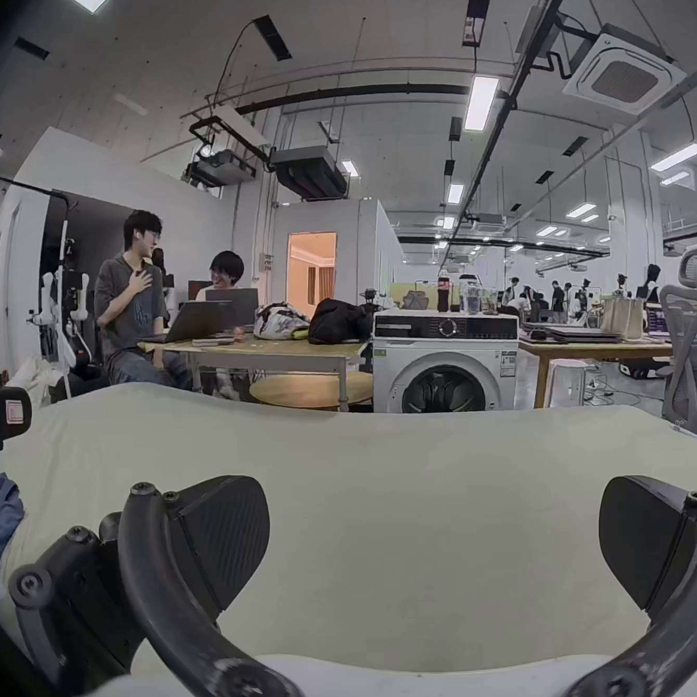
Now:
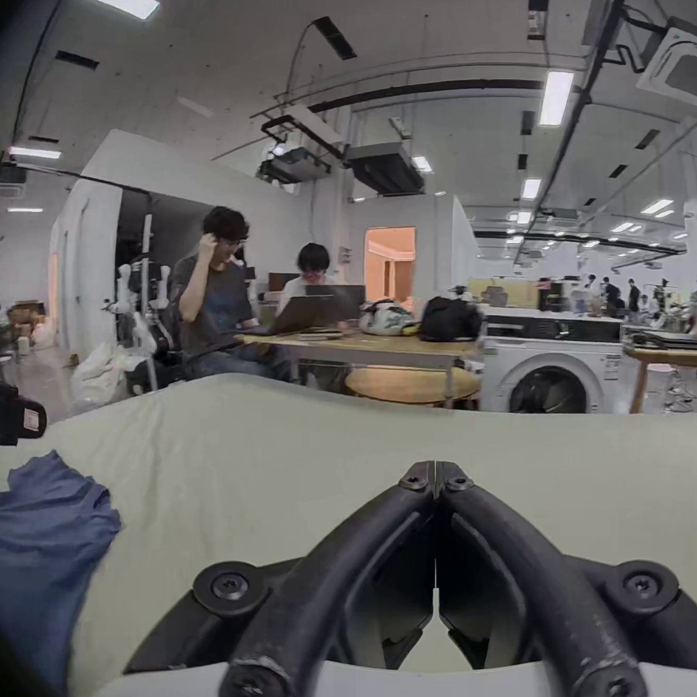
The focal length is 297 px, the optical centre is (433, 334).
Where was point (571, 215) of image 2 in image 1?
[496, 220]
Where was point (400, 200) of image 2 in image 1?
[322, 204]
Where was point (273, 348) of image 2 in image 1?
[177, 356]
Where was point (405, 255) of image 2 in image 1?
[328, 261]
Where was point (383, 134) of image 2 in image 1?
[311, 138]
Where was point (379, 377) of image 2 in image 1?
[284, 383]
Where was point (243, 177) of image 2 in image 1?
[169, 180]
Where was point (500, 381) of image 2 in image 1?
[392, 382]
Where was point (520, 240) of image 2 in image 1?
[446, 246]
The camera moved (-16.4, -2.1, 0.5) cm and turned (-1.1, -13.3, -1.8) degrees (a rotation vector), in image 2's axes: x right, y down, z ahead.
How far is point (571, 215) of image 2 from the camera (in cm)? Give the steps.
Match in image 1: (496, 220)
Lens distortion: too large to triangulate
Depth ≈ 727.3 cm
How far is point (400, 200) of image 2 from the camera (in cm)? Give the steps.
Match in image 1: (322, 204)
Lens distortion: too large to triangulate
Depth ≈ 592.5 cm
